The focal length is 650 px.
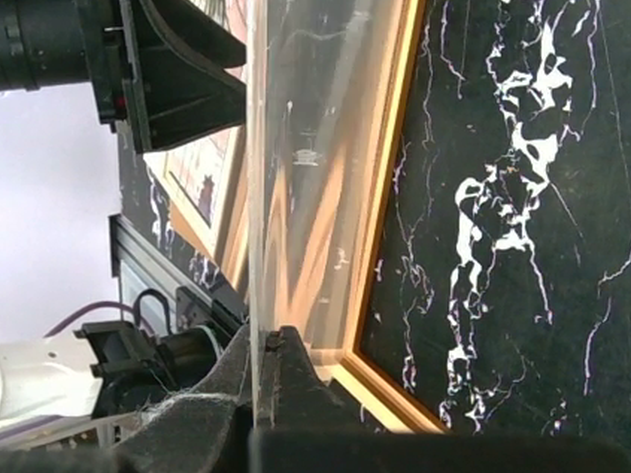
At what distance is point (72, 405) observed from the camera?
557mm

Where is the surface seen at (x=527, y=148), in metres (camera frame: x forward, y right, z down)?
(0.332, 0.107, -0.044)

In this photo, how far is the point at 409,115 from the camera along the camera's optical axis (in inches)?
15.59

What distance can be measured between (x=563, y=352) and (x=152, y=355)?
0.390 metres

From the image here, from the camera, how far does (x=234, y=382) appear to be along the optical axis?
0.103 m

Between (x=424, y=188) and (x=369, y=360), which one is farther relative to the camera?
(x=369, y=360)

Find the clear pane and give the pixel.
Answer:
(321, 121)

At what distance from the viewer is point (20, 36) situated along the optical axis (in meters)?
0.332

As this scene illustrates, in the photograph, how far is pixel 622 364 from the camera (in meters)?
0.308

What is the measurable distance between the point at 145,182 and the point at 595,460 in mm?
778

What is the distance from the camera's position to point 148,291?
2.681ft

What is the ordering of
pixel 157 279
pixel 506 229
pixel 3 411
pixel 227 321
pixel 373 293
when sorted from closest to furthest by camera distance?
1. pixel 506 229
2. pixel 373 293
3. pixel 3 411
4. pixel 227 321
5. pixel 157 279

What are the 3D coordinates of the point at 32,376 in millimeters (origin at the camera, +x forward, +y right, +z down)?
(532, -238, 118)

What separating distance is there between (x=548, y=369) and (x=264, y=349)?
10.34 inches

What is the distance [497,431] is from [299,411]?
0.323m

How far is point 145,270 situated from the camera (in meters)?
0.830

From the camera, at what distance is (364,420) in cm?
45.7

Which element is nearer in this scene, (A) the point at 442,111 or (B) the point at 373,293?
(A) the point at 442,111
